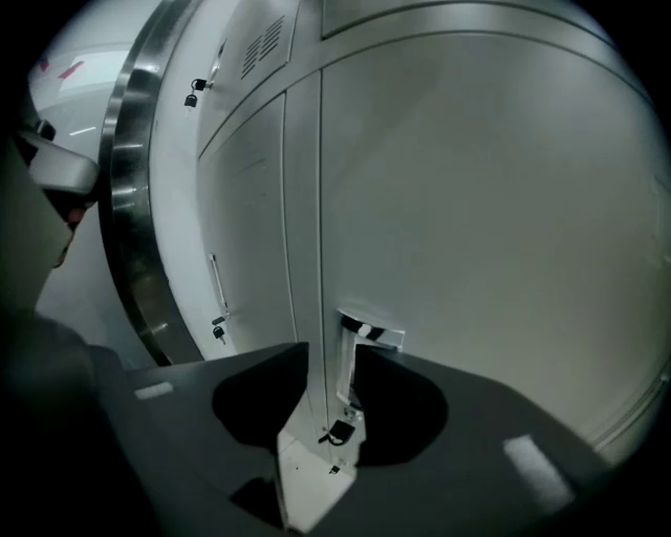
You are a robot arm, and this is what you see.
Quick one: depth of point (x=264, y=310)?
a) 26.4 cm b) 15.8 cm c) 9.5 cm d) 5.7 cm
Answer: b)
Quick one: depth of point (x=323, y=358)?
a) 12.2 cm b) 8.6 cm
Answer: a)
Quick one: depth of point (x=380, y=220)?
a) 13.5 cm b) 6.6 cm
Answer: b)
